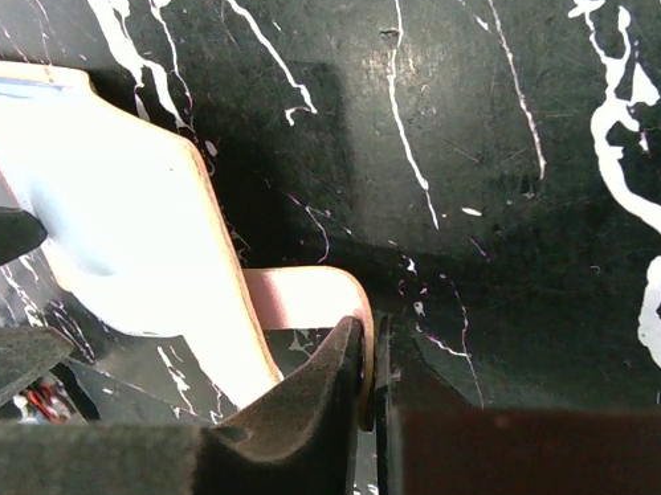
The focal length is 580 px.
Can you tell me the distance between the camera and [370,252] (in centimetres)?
14.9

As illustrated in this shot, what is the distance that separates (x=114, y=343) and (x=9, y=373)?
121 millimetres

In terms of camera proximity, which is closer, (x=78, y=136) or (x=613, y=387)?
(x=613, y=387)

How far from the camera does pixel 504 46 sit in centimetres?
9.9

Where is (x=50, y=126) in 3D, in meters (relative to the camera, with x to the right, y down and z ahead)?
(-0.086, -0.038, 0.190)

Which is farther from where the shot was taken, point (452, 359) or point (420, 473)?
point (452, 359)

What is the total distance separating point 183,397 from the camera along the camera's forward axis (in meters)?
0.287

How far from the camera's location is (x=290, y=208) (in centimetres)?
15.9

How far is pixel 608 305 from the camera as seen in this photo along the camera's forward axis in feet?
0.368

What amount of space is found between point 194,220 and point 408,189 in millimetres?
53

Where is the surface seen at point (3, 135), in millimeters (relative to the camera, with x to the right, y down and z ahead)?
(-115, -39, 218)

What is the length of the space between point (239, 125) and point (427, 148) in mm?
56

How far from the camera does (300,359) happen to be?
19.5 centimetres

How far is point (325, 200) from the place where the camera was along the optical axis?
148 millimetres

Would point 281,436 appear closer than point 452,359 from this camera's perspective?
Yes

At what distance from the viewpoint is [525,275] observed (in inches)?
4.80

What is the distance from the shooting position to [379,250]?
0.479ft

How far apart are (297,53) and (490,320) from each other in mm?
76

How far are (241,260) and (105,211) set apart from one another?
0.046 metres

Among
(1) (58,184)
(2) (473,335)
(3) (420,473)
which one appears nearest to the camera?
(3) (420,473)

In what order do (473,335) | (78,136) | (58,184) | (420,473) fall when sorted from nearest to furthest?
(420,473) < (473,335) < (78,136) < (58,184)

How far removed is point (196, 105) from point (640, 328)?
12.3cm

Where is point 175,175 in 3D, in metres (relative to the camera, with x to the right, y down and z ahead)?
(-0.035, -0.017, 0.139)
